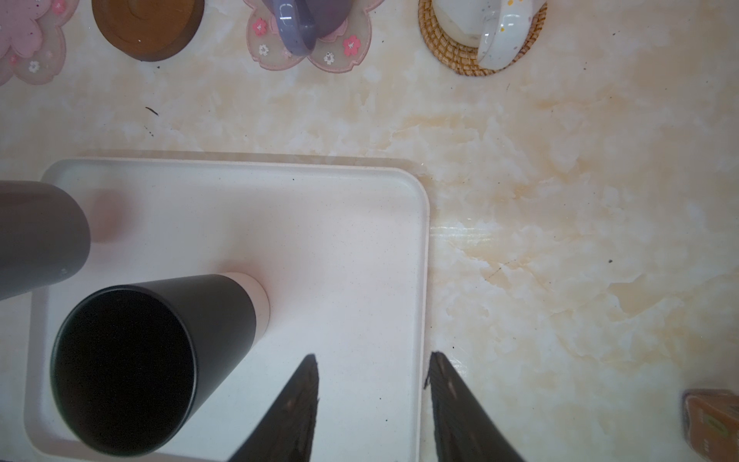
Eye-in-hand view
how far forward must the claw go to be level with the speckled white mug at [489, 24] 0.136 meters.
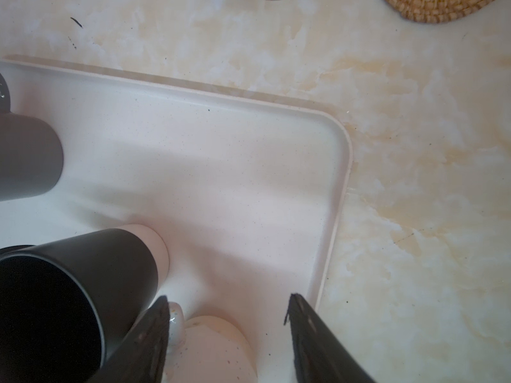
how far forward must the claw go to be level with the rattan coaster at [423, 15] 0.143 meters.
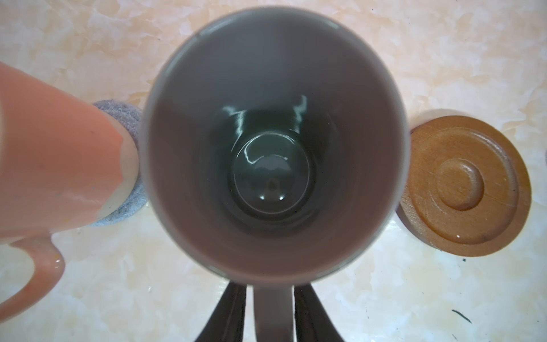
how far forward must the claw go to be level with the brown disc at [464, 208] 0.066 meters.
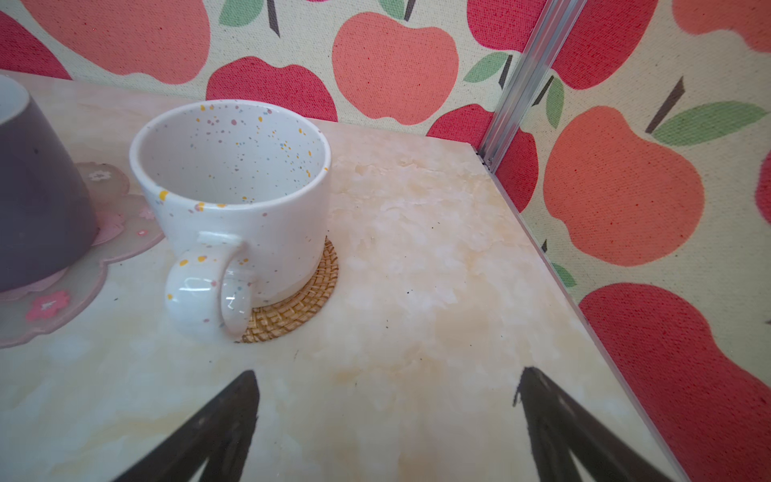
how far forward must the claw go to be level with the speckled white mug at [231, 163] 0.119 meters.
